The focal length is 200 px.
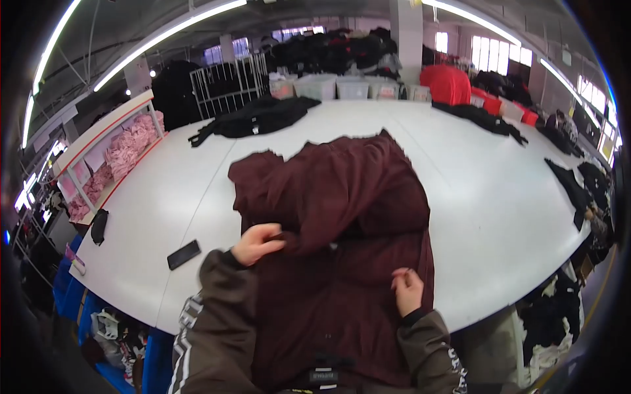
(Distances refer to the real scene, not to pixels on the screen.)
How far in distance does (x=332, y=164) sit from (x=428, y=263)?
0.382 metres

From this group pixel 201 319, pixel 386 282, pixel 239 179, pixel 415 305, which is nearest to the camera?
pixel 201 319

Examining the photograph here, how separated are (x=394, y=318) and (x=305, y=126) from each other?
4.377 ft

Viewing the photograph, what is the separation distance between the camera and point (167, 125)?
5.783 meters

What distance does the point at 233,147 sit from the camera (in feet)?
4.313

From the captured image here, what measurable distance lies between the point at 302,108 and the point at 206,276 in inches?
61.36

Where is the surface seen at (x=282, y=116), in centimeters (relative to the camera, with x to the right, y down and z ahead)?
(-27.1, -61.3, 144.6)

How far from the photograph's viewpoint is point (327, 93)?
392.7 centimetres

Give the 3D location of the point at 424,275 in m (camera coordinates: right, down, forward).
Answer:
(0.283, 0.210, 0.453)

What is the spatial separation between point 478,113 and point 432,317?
2.161 m

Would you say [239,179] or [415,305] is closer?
[415,305]

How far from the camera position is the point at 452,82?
348.8 cm

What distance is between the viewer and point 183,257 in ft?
2.068

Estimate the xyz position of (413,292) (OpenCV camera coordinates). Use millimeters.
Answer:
(219, 221, 393)

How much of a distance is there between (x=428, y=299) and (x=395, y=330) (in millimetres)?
133

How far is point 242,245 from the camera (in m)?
0.363

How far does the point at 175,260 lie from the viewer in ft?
2.032

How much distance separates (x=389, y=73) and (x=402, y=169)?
5.133 metres

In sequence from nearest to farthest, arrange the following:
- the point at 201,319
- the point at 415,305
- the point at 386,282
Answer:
1. the point at 201,319
2. the point at 415,305
3. the point at 386,282

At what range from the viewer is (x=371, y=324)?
14.01 inches

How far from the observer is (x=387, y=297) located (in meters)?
0.414

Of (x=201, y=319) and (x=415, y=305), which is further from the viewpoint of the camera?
(x=415, y=305)
